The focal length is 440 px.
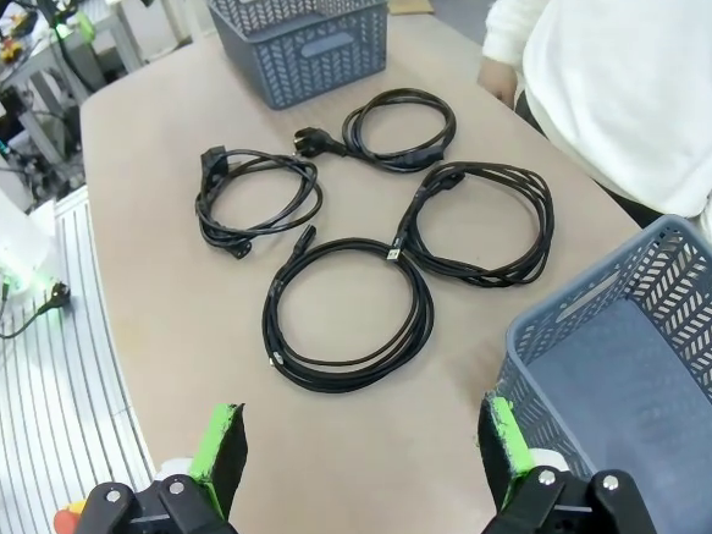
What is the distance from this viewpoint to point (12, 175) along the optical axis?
5.358 ft

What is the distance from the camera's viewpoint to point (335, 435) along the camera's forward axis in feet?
1.23

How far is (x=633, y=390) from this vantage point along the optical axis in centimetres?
35.7

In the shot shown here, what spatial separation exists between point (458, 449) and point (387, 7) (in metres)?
0.58

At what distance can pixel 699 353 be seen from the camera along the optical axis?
33.6cm

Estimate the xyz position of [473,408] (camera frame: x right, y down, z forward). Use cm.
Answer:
(10.5, 12.7, 37.4)

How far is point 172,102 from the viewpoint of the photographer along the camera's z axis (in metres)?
0.68

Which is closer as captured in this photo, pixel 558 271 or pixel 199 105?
pixel 558 271

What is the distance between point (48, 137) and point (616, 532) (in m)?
2.50

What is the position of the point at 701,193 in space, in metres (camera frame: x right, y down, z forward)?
(0.428, -0.097, 0.425)

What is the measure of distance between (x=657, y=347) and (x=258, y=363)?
0.41 m

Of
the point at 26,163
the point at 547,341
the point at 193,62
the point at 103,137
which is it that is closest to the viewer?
the point at 547,341

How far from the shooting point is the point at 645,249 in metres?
0.33

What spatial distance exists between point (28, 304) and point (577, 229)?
0.89 m

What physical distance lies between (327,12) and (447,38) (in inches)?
96.11

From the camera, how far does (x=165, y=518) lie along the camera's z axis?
8.6 centimetres

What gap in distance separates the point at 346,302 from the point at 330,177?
0.18 meters

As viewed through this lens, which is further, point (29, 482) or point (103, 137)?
point (103, 137)

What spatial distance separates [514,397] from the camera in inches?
12.06

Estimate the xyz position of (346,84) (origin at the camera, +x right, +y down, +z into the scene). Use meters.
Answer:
(-0.016, -0.284, 0.651)

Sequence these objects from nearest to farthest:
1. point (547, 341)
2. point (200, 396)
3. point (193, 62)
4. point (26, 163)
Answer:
point (547, 341) → point (200, 396) → point (193, 62) → point (26, 163)

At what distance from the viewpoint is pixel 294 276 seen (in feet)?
1.53

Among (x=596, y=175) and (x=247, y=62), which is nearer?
(x=596, y=175)
